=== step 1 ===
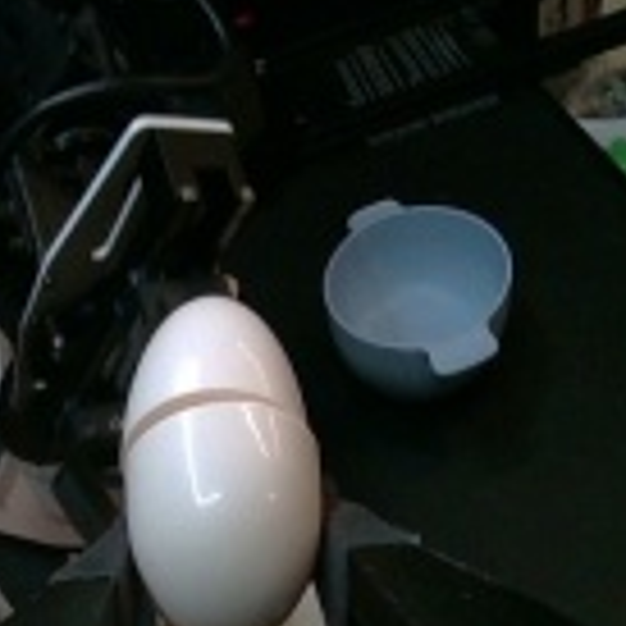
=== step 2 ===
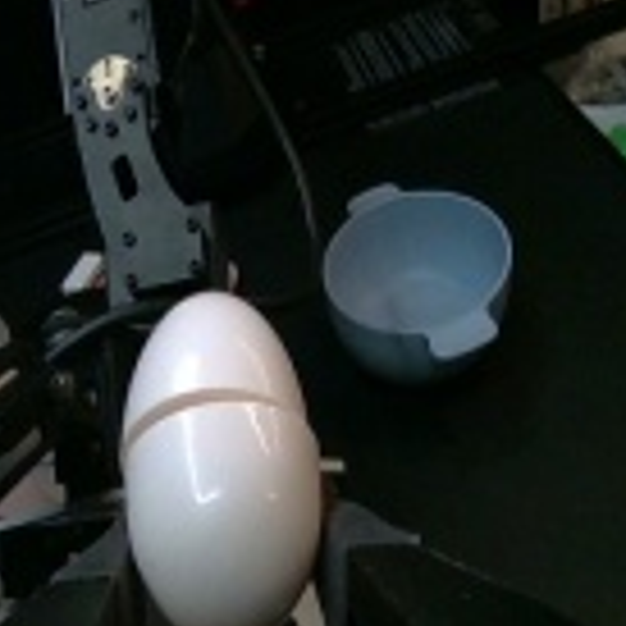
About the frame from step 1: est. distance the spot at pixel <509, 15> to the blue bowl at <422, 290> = 384 mm.
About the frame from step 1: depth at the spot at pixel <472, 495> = 440 mm.
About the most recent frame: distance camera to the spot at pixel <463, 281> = 540 mm.
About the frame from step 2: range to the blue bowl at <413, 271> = 561 mm.
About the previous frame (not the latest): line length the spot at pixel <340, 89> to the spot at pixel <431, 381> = 393 mm.
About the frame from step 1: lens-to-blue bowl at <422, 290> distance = 560 mm.
